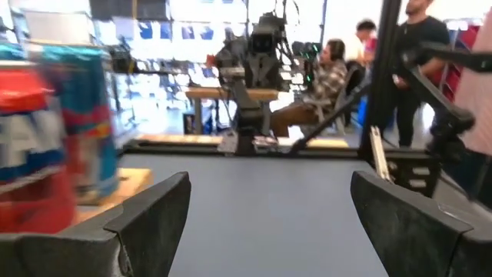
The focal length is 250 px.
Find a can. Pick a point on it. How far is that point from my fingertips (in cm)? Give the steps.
Where the fingertips would meet: at (271, 184), depth ≈ 11.0 cm
Can: at (75, 65), depth ≈ 18.8 cm
Ahead = object depth - fingertip depth = 18.8 - 11.0 = 7.8 cm
Right of the fingertips ≈ -14.2 cm
Down from the fingertips ≈ -7.7 cm
Distance = sqrt(ahead^2 + right^2 + down^2) = sqrt(7.8^2 + (-14.2)^2 + (-7.7)^2) = 17.9 cm
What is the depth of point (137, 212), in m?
0.069
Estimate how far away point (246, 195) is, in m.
0.561
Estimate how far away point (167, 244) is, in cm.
8.5
